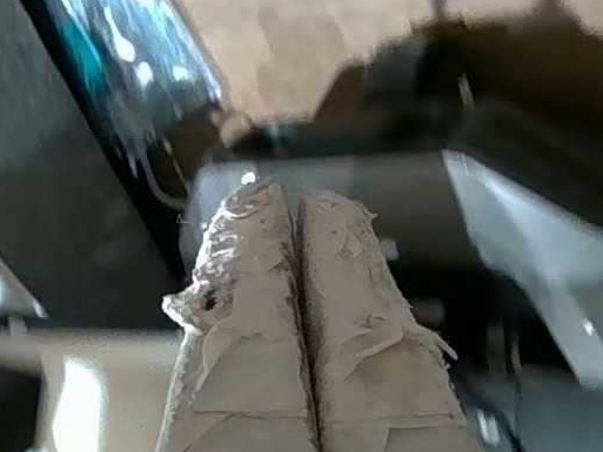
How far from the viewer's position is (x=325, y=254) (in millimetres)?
100

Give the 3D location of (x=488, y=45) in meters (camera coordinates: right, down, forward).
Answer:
(0.177, -0.174, 0.758)

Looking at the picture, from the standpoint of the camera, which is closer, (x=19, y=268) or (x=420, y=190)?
(x=420, y=190)

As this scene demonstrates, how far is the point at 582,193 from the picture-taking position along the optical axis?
1.762 feet

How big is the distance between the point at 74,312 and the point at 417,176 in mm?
538

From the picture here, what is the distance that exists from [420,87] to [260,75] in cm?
28.2

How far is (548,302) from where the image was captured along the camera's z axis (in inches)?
22.17

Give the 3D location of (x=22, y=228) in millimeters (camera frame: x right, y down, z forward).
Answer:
(-328, 3, 859)

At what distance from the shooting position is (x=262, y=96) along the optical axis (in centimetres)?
93.2

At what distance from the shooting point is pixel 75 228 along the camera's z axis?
36.06 inches

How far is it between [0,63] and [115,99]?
157mm

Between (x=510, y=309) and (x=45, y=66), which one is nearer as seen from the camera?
(x=510, y=309)

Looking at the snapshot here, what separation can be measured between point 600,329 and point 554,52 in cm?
29.3

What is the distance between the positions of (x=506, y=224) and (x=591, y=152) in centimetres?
10.1

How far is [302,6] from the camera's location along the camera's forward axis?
2.711ft

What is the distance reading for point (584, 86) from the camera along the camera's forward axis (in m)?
0.738

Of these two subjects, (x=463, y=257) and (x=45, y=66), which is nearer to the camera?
(x=463, y=257)

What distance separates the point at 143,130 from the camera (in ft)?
3.182

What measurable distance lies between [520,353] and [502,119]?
183mm

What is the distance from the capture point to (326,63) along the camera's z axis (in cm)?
86.1

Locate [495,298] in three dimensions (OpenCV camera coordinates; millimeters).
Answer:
(144, 56, 584)
